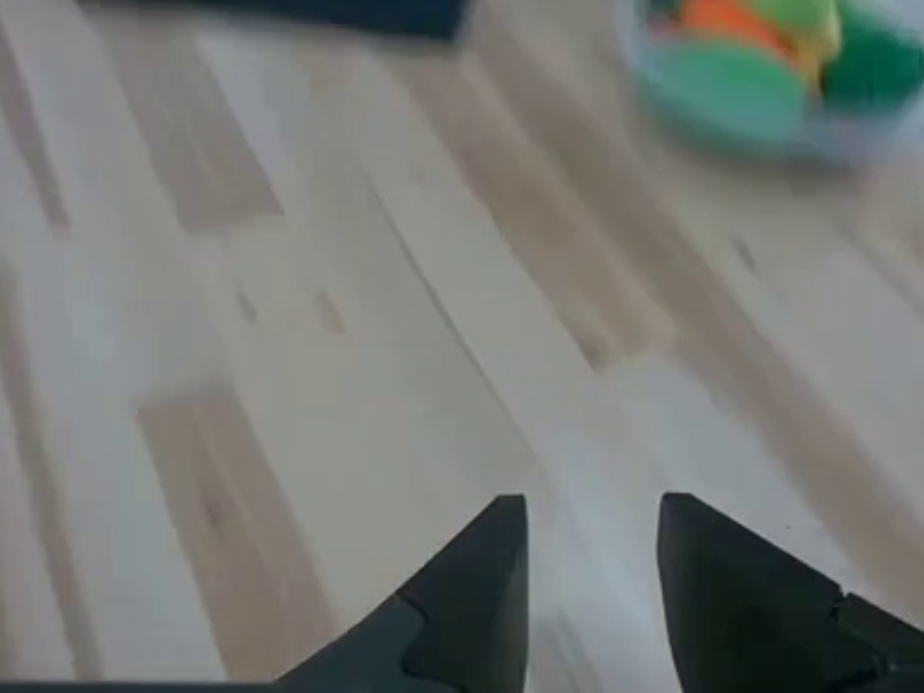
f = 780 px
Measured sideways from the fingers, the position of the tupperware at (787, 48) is 128 millimetres right.
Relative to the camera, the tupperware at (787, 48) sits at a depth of 408 millimetres.
